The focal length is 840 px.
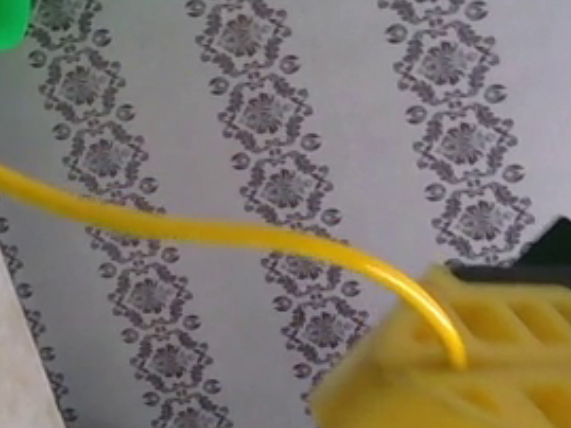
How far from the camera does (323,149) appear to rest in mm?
633

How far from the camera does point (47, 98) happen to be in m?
0.64

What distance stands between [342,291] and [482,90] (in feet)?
0.59

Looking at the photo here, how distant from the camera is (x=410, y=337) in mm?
126

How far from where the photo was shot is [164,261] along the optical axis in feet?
2.19

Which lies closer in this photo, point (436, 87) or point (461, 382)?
point (461, 382)

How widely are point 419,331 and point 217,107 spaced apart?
520 mm

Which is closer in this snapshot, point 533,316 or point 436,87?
point 533,316

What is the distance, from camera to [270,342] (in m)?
0.68

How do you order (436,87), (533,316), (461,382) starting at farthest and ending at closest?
(436,87) > (533,316) > (461,382)

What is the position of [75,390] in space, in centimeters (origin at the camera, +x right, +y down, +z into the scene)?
(-18.2, 15.3, 70.4)

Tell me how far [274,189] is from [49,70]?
7.81 inches

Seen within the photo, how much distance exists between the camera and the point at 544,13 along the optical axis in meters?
0.59

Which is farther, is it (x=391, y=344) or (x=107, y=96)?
(x=107, y=96)

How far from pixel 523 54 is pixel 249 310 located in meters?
0.28

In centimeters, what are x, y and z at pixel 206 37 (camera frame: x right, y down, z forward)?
(-5.9, -13.1, 62.1)

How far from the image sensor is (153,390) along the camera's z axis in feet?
2.29

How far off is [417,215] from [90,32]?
0.28 m

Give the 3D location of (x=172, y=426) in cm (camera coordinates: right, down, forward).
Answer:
(-9.6, 18.2, 70.4)

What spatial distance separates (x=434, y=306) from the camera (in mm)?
126

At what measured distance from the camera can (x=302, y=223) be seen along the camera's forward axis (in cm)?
64.9

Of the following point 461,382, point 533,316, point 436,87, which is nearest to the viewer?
point 461,382

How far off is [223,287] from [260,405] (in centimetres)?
10.7
